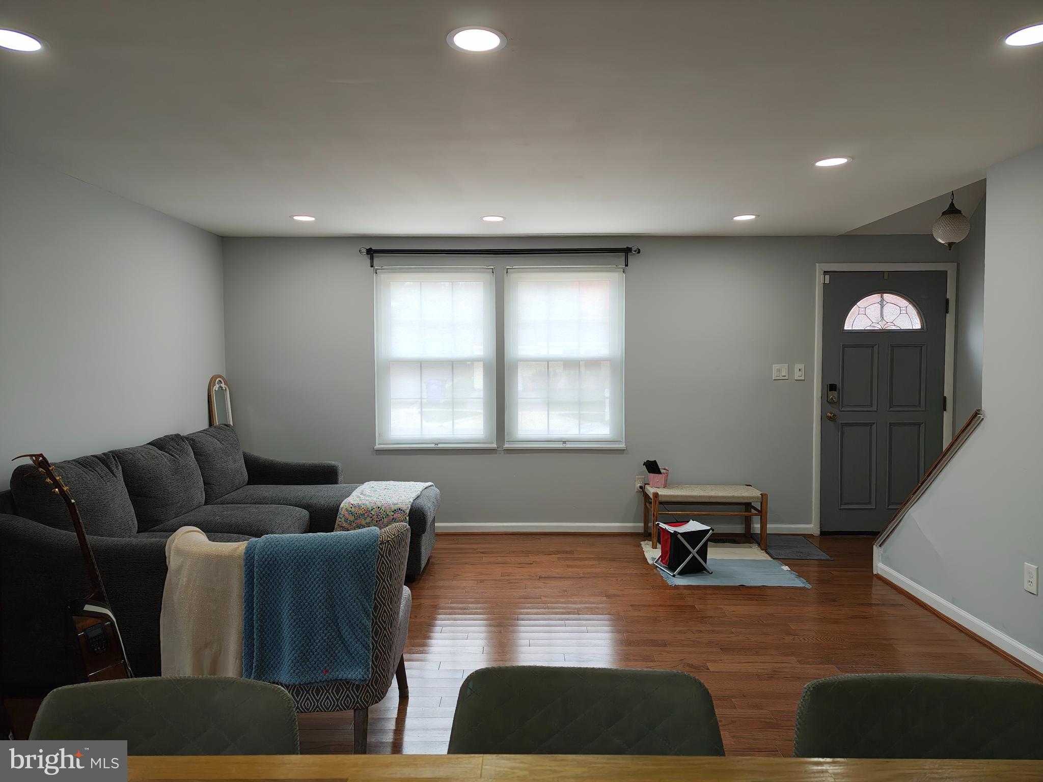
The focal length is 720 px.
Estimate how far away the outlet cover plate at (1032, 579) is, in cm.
309.0
